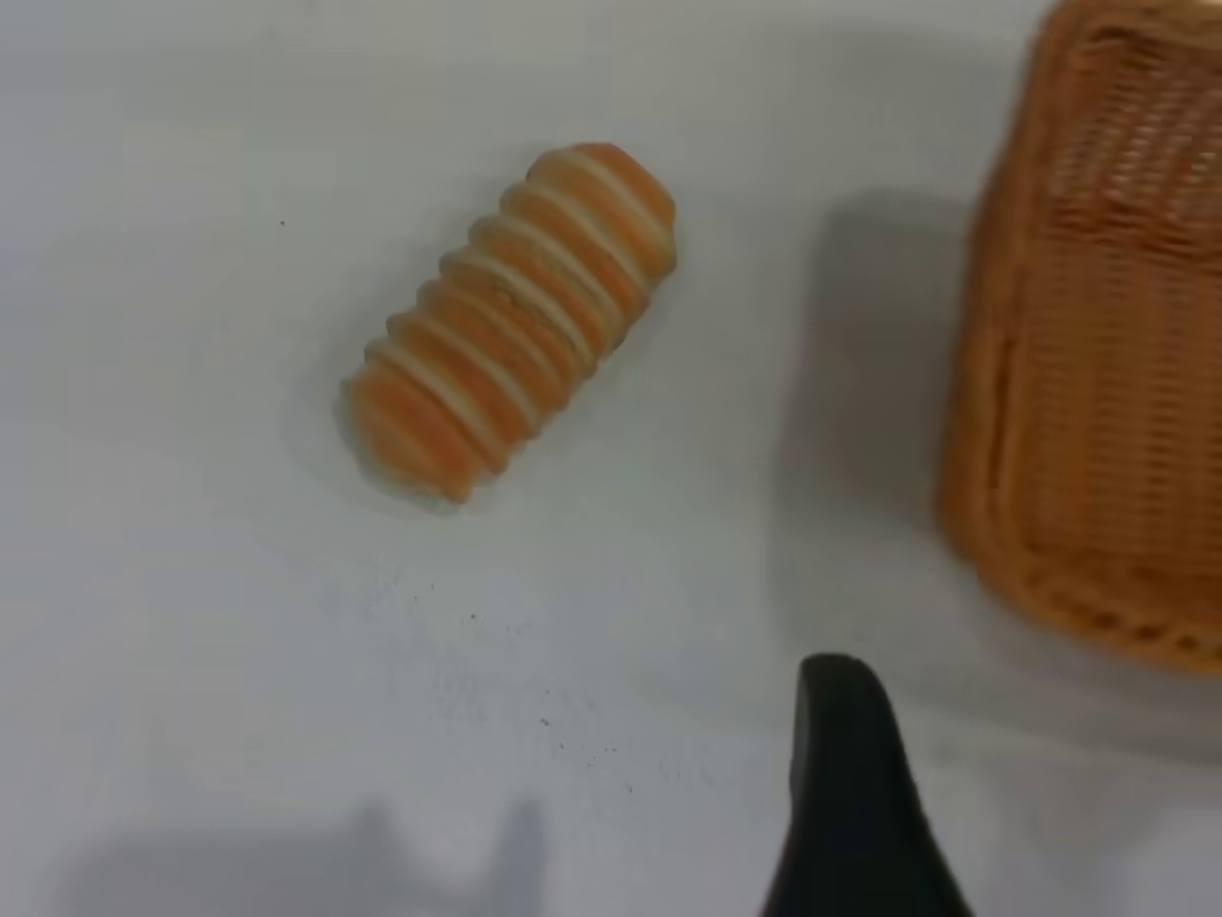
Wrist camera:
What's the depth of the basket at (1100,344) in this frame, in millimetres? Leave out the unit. 409
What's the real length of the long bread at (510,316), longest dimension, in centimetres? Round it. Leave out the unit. 12
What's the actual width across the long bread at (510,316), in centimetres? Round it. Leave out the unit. 5
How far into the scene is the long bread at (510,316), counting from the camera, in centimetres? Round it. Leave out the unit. 31
